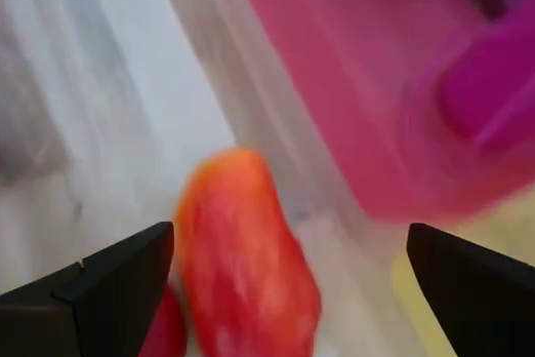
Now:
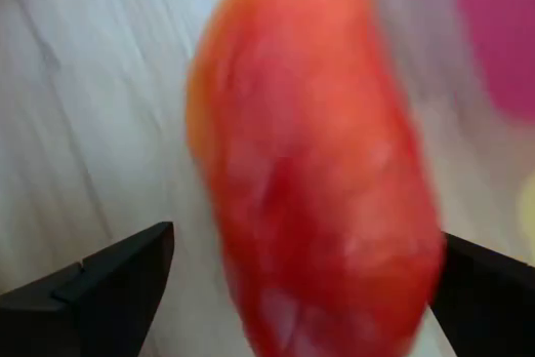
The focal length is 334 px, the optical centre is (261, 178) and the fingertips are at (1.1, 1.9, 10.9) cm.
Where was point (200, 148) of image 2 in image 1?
[179, 260]
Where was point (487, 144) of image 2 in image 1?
[366, 237]
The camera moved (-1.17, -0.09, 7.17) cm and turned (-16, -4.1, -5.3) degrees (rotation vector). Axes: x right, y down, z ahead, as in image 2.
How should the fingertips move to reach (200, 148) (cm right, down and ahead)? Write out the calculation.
Same point in image 1: (179, 260)
Lens distortion: small, but the point shifts too little to triangulate reliably
Depth ~ 9.6 cm
Right of the camera = (x - centre x) * depth / focal length = (200 - 261) * 9.6 / 334 = -1.8 cm
Down from the camera = (y - centre y) * depth / focal length = (148 - 178) * 9.6 / 334 = -0.9 cm
From the fingertips = (right, down, depth) - fingertips = (-1.8, -0.9, 9.6) - (1.1, 1.9, 10.9) = (-2.9, -2.8, -1.3) cm
Would closing now pinch that exact spot? no
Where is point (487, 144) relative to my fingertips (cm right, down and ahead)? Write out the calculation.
Same point in image 1: (366, 237)
Lens distortion: small
Without the rotation = (366, 237) rotated by (16, 4.1, 5.3) degrees = (390, 154)
Shift in x = 390 - 487 = -97 px
Pixels from centre = 390 - 261 = 129 px
Depth = (focal length * move right - pixels from centre * move ahead) / shift = (334 * (-1.17) - 129 * 7.17) / (-97) = (-390.78 - 924.93) / (-97) = -1315.71 / (-97) = 13.6 cm
Right of the camera = (x - centre x) * depth / focal length = (487 - 261) * 13.6 / 334 = 9.2 cm
Down from the camera = (y - centre y) * depth / focal length = (144 - 178) * 13.6 / 334 = -1.4 cm
From the fingertips = (right, down, depth) - fingertips = (9.2, -1.4, 13.6) - (1.1, 1.9, 10.9) = (8.1, -3.3, 2.7) cm
Would closing now pinch that exact spot? no
